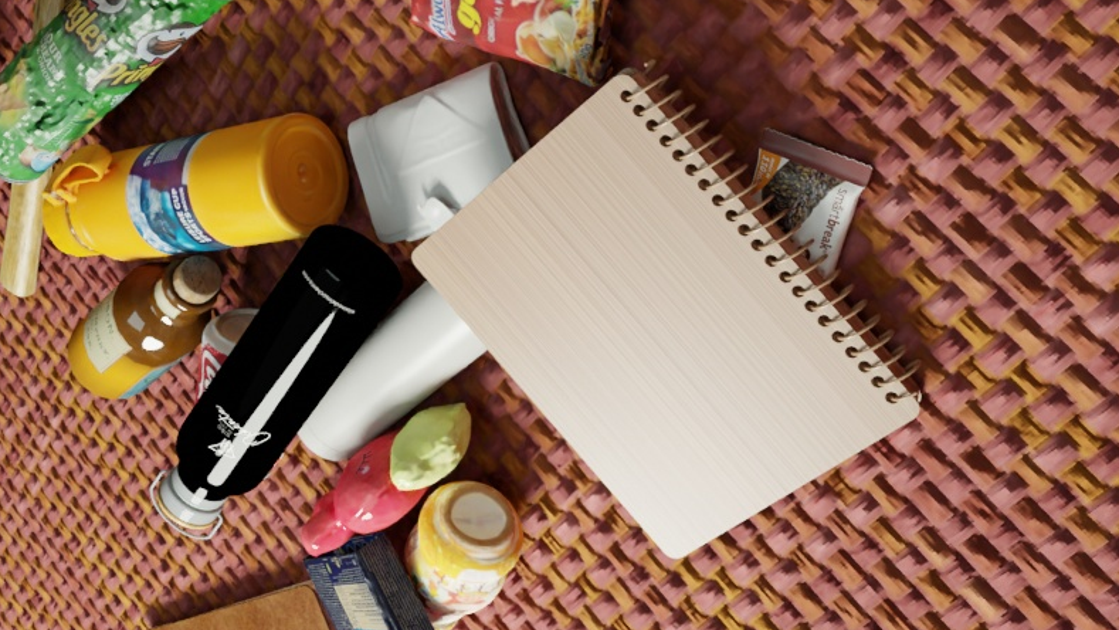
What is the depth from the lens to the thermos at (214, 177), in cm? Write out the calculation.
Opposite edges: (42, 216), (349, 168)
True size parallel to the image plane ~ 20.2 cm
Size in the image = sqrt((349 - 42)**2 + (216 - 168)**2) = 311 px
Focal length ~ 1300 px
Depth = focal length * true size / size in the image = 1300 * 20.2 / 311 = 84.4 cm
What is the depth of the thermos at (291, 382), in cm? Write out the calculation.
Opposite edges: (370, 239), (170, 526)
True size parallel to the image plane ~ 21.0 cm
Size in the image = sqrt((370 - 170)**2 + (526 - 239)**2) = 350 px
Depth = focal length * true size / size in the image = 1300 * 21.0 / 350 = 78.0 cm
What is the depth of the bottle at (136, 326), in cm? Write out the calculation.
Opposite edges: (83, 388), (214, 257)
True size parallel to the image plane ~ 12.5 cm
Size in the image = sqrt((214 - 83)**2 + (388 - 257)**2) = 185 px
Depth = focal length * true size / size in the image = 1300 * 12.5 / 185 = 87.8 cm
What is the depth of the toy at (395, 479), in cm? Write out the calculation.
Opposite edges: (307, 552), (466, 404)
True size parallel to the image plane ~ 12.9 cm
Size in the image = sqrt((466 - 307)**2 + (552 - 404)**2) = 217 px
Depth = focal length * true size / size in the image = 1300 * 12.9 / 217 = 77.3 cm
